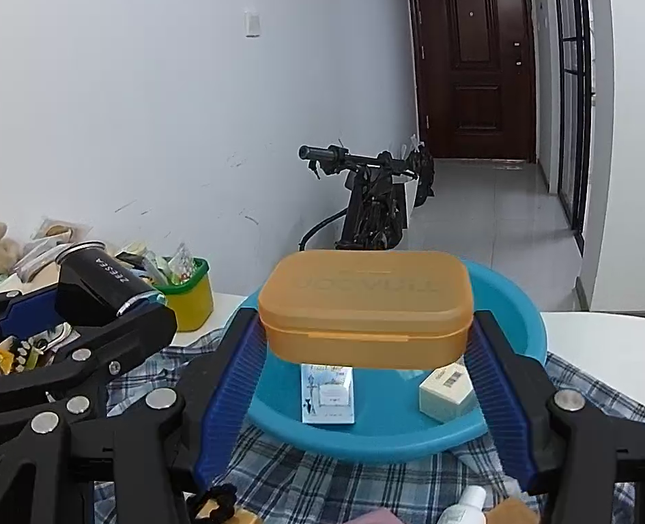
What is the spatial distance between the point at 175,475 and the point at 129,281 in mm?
113

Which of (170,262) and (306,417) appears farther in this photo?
(170,262)

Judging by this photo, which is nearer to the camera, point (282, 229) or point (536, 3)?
point (282, 229)

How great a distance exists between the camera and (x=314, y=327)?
112 millimetres

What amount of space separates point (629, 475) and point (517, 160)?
433.5cm

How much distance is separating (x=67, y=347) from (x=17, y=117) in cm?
75.6

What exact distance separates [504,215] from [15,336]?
297.2 cm

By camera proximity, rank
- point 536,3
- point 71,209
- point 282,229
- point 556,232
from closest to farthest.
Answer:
point 71,209
point 282,229
point 556,232
point 536,3

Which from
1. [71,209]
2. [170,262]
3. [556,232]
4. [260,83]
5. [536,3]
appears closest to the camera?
[170,262]

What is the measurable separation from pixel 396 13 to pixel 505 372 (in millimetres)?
3701

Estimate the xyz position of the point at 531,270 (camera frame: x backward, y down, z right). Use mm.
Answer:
(-2049, 68, 1107)

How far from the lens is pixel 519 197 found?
301.6 cm

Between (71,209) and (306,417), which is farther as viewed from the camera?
(71,209)

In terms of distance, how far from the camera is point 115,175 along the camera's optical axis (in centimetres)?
88.0

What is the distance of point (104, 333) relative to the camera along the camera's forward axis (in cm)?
13.3

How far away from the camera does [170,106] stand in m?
1.013

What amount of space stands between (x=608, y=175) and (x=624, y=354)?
1.162m

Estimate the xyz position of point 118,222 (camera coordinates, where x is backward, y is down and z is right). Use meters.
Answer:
(-0.908, -0.081, -0.484)

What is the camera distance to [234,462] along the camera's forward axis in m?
0.400

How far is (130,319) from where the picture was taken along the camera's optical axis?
0.473 feet

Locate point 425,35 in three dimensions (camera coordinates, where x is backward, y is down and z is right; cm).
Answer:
(-357.5, -219.0, 98.4)

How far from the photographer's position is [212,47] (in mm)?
1126

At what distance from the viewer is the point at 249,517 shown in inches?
12.82
